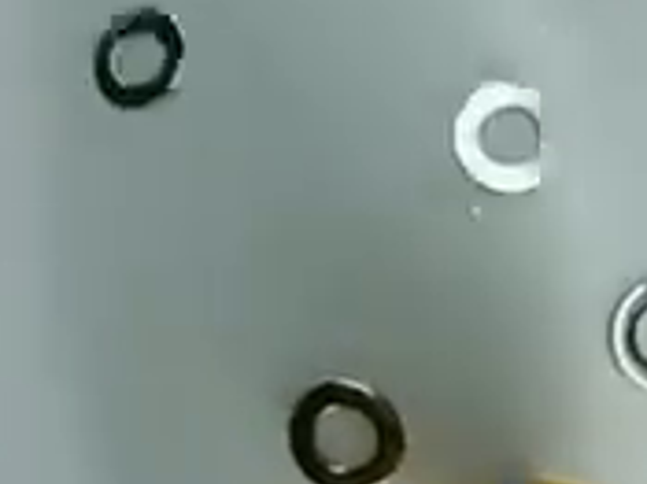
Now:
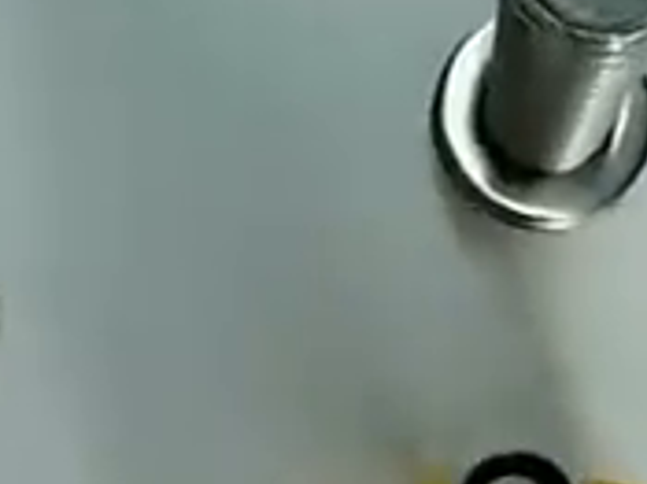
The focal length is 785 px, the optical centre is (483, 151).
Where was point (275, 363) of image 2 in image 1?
out of view
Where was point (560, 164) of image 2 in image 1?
out of view
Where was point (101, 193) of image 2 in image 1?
out of view
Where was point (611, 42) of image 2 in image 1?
out of view
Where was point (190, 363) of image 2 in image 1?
out of view
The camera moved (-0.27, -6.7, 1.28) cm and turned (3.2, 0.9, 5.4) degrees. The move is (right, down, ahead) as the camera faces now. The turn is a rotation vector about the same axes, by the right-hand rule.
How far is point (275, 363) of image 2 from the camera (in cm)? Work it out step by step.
Same point in image 1: out of view, so can't triangulate
Depth by eye ≈ 13.3 cm
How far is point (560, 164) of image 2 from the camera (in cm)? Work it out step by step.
Same point in image 1: out of view, so can't triangulate
Depth by eye ≈ 12.6 cm
